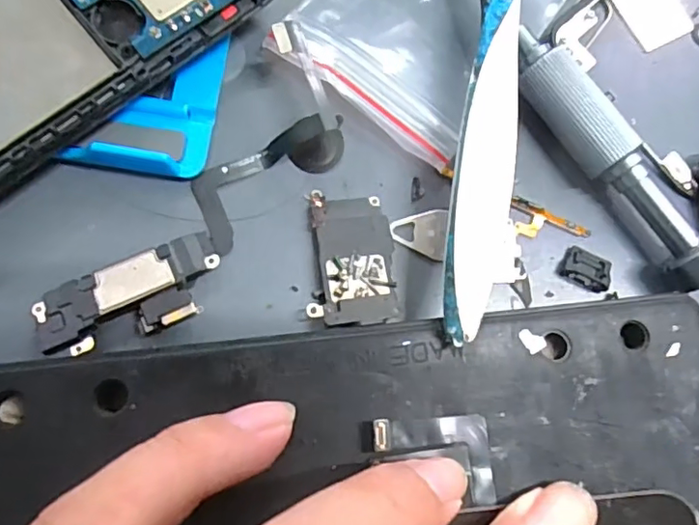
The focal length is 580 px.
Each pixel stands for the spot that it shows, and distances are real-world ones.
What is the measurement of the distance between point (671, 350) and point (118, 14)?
15.7 cm

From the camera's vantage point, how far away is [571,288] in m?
0.155

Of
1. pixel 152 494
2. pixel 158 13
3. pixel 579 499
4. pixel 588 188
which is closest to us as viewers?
pixel 152 494

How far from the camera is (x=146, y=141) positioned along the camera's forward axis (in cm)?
15.1

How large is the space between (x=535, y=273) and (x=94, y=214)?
11.7cm

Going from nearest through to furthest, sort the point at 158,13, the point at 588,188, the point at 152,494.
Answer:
the point at 152,494 → the point at 158,13 → the point at 588,188

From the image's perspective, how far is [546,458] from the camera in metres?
0.129

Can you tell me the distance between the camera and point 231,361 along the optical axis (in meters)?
0.125

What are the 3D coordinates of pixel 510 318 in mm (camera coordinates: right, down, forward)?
(38, 13, 135)

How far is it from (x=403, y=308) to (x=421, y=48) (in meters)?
0.076

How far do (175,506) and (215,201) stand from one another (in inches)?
3.07

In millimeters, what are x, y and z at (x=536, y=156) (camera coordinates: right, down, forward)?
(53, -30, 163)

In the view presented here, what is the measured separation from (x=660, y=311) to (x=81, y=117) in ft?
0.481

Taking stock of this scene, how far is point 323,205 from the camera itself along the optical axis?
0.150 m

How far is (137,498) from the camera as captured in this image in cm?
9.2

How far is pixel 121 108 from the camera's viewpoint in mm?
144

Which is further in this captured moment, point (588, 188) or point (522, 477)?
point (588, 188)

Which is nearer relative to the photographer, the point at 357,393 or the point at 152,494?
the point at 152,494

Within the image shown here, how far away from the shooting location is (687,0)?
0.183 metres

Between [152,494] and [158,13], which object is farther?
[158,13]

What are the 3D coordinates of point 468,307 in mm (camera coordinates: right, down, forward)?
(26, 10, 128)

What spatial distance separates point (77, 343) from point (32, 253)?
28 mm

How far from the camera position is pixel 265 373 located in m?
0.126
